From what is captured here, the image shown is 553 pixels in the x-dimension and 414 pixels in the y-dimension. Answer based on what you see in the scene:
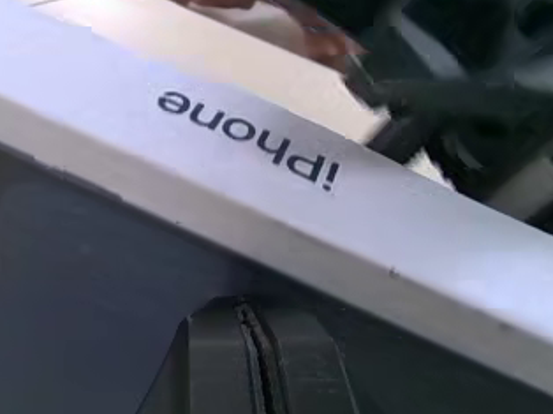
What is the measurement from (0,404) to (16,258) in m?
0.044

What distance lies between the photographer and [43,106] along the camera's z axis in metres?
0.095

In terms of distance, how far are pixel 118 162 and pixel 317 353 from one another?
4.0cm

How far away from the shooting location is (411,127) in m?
0.146

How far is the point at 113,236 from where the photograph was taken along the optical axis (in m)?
0.102

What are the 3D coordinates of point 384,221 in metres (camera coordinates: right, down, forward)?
(0.015, 0.002, 0.102)

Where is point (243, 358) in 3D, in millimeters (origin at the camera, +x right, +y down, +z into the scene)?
(-3, 16, 72)

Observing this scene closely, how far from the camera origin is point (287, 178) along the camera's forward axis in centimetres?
10.1

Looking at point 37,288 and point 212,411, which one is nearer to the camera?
point 212,411

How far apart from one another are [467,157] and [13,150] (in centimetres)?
8.6

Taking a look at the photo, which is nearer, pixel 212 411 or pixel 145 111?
pixel 212 411

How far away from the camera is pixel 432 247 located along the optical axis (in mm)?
101

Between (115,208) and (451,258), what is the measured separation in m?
0.048

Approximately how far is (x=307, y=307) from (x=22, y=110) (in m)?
0.050

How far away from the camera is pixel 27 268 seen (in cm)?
11.0

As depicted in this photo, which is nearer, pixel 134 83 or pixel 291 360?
pixel 291 360

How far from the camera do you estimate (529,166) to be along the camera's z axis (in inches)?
5.25

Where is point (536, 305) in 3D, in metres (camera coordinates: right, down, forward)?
(0.035, 0.014, 0.099)

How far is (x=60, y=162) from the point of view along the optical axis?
0.097 metres

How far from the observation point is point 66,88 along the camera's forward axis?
3.92 inches
